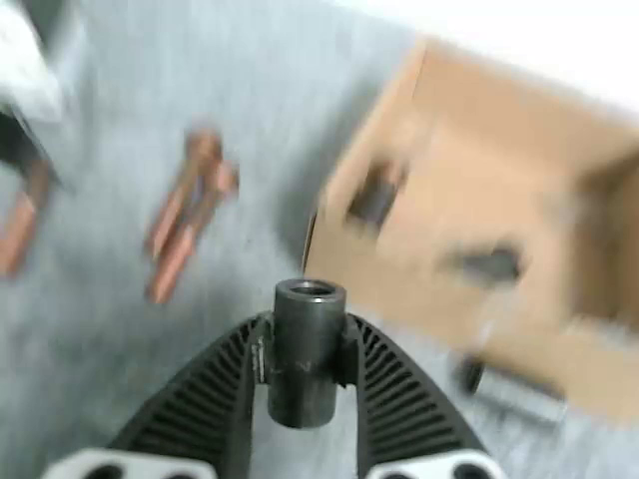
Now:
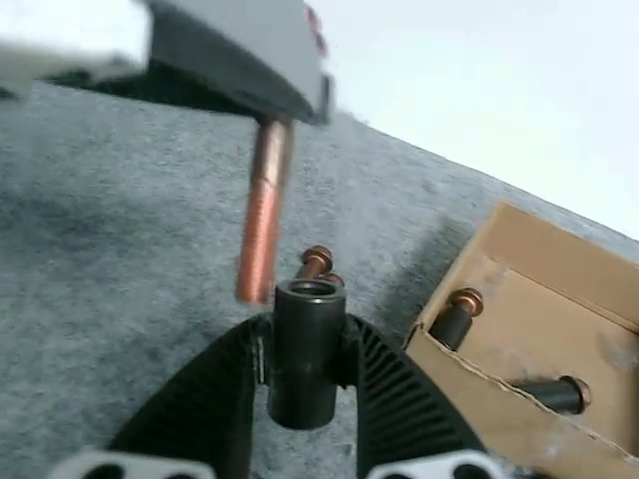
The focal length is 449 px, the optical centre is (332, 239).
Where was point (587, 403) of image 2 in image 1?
[524, 269]
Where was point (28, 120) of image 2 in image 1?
out of view
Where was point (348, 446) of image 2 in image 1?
hidden
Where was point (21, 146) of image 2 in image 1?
out of view
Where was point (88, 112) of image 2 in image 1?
out of view
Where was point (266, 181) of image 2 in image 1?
moved
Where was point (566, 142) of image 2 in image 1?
out of view
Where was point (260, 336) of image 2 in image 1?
on the gripper
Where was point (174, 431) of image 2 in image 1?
on the gripper
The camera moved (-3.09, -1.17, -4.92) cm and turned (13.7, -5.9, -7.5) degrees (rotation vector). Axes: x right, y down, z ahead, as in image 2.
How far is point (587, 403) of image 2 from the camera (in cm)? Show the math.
Match in image 1: (524, 269)
Lens distortion: small
Without the rotation = (524, 269) rotated by (-13.7, 5.9, 7.5) degrees = (580, 417)
Disparity in y = 417 - 403 = 14 px
Pixels from centre = 417 - 239 = 178 px
Depth = (focal length · move down - pixels from centre · move ahead) / disparity = (449 · (-1.17) - 178 · (-4.92)) / 14 = (-525.33 - (-875.76)) / 14 = 350.43 / 14 = 25.0 cm
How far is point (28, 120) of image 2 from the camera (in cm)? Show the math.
Match in image 1: out of view, so can't triangulate
Depth by eye ≈ 35.5 cm
